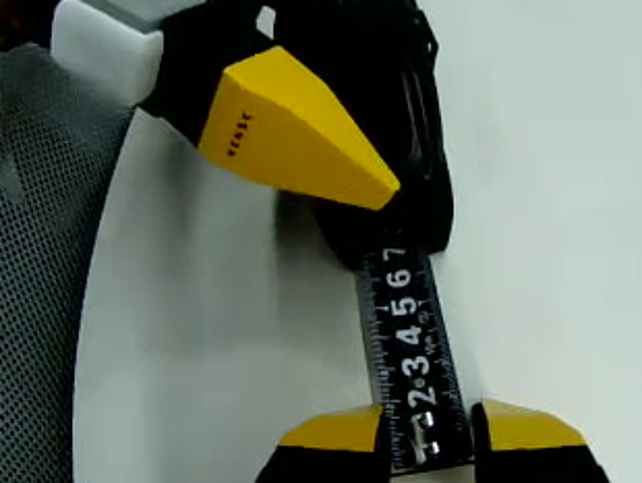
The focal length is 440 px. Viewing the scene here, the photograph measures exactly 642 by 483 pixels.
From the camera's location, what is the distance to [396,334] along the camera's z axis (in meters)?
0.130

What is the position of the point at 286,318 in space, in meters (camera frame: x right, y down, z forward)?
(-0.013, 0.028, 0.161)

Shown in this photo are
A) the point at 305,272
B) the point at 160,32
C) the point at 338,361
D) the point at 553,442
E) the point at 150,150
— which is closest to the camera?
the point at 553,442

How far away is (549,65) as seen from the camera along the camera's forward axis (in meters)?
0.184

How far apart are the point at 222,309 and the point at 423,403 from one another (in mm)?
89

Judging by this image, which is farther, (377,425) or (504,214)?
(504,214)

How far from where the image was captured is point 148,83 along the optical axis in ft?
0.346

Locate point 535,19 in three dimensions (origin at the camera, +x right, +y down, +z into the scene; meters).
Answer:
(0.118, -0.127, 0.205)

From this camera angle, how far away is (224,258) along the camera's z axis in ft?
0.599

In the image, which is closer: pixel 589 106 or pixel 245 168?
pixel 245 168

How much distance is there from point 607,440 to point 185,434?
14.5 centimetres

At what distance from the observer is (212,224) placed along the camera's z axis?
193 mm

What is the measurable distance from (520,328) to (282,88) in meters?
0.105

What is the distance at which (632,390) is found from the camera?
109mm

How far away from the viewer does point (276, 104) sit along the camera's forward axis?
0.328 feet

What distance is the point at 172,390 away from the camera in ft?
0.524

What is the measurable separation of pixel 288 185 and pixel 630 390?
0.403 feet

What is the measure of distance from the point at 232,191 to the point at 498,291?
4.85 inches

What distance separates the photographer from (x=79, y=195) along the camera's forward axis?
235mm

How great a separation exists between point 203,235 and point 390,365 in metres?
0.107

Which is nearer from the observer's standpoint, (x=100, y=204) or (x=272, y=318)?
(x=272, y=318)

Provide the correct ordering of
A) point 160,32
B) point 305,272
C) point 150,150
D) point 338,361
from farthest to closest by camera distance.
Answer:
point 150,150 → point 305,272 → point 338,361 → point 160,32

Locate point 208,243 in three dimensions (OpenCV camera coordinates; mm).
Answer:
(-50, 2, 189)
